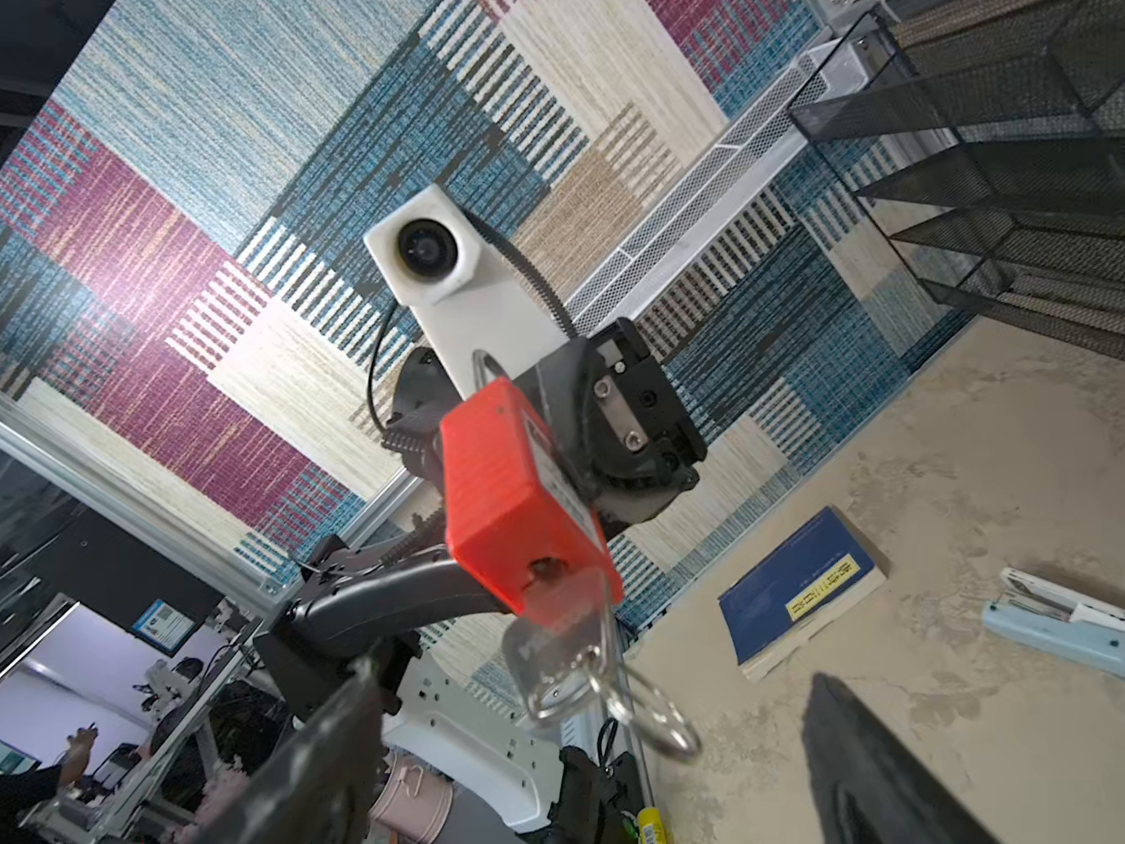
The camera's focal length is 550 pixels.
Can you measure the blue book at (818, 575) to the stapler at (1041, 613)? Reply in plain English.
Between the blue book at (818, 575) and the stapler at (1041, 613), the distance is 22.0cm.
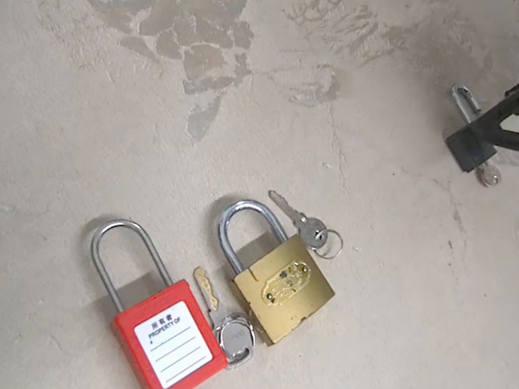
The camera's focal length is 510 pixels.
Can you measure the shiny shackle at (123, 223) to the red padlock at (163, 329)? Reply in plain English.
Between the shiny shackle at (123, 223) and the red padlock at (163, 329), the distance is 5.9cm.
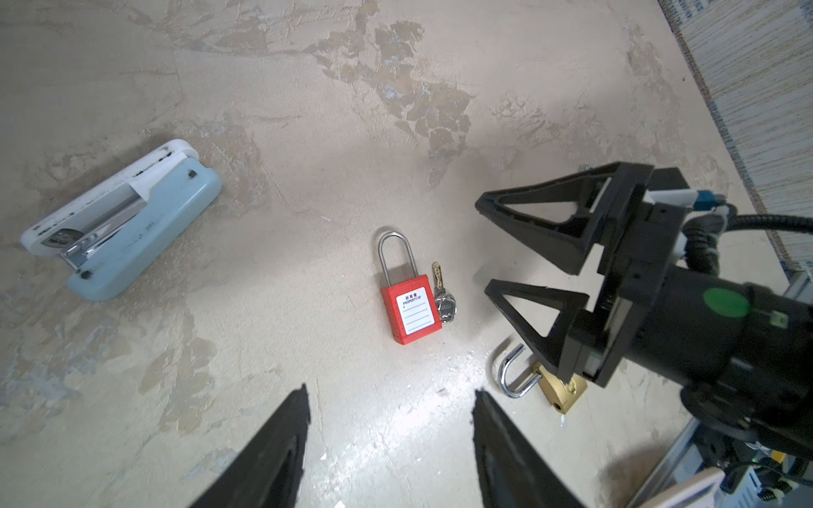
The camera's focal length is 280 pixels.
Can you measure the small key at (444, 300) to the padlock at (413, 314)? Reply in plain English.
Between the small key at (444, 300) and the padlock at (413, 314), the distance is 4.4cm.
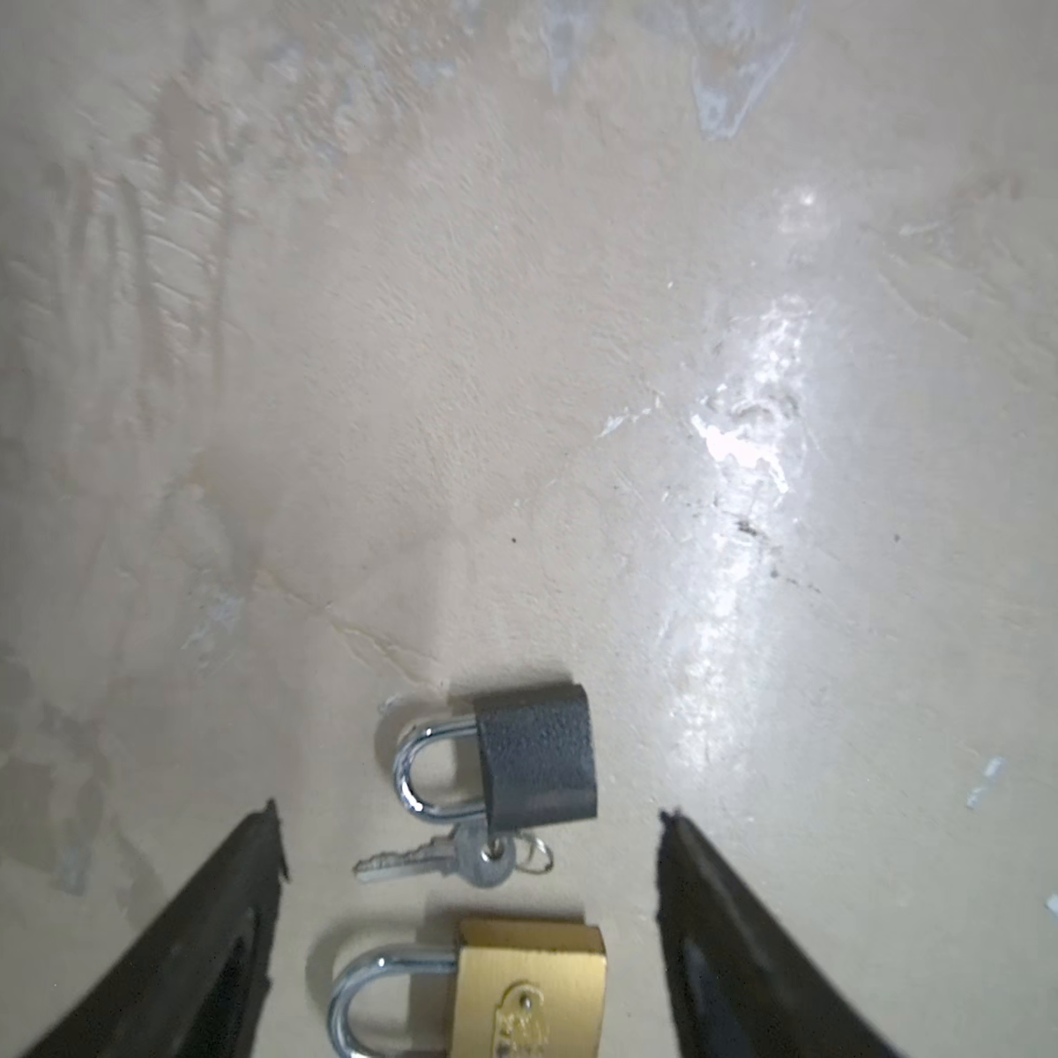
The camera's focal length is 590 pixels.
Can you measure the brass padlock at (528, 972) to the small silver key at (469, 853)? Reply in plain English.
Between the brass padlock at (528, 972) and the small silver key at (469, 853), the distance is 3.0cm.
